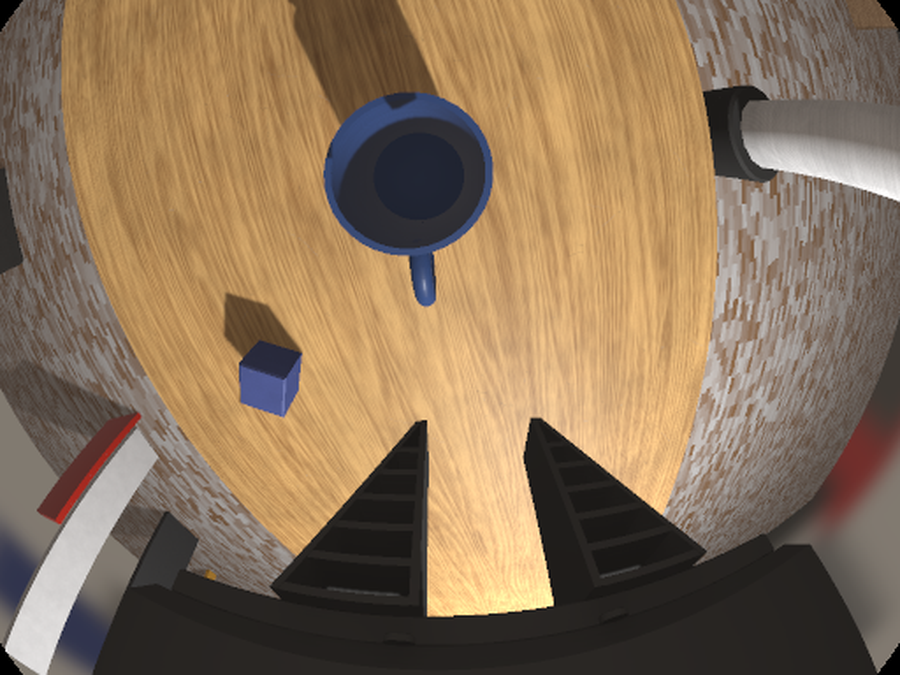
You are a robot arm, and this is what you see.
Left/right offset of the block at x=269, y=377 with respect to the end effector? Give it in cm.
left: 13.7
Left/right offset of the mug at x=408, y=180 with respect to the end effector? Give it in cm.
left: 3.0
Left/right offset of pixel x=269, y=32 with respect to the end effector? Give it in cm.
left: 13.2
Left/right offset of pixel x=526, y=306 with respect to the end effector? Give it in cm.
right: 5.5
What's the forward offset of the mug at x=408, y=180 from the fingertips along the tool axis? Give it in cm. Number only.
16.0
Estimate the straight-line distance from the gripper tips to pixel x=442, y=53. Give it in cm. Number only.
22.9
